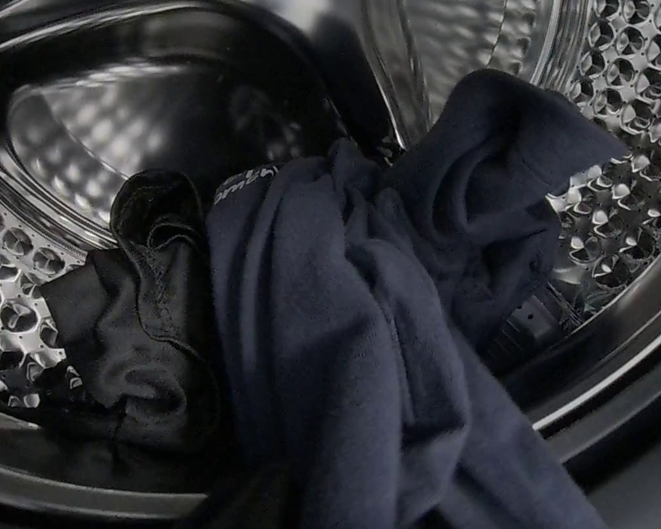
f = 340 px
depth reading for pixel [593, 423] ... 3.6 in
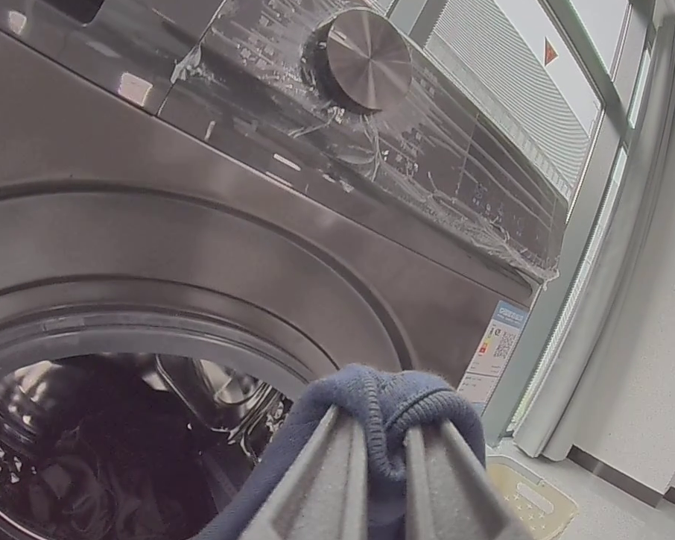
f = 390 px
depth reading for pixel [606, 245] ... 73.5 in
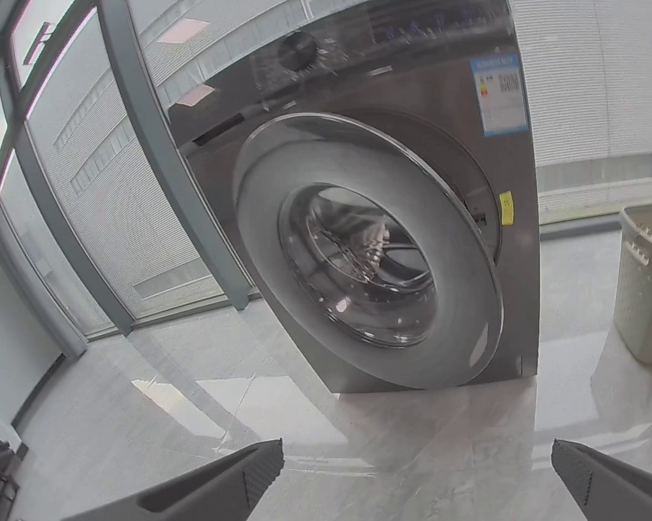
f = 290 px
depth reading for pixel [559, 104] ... 30.9 in
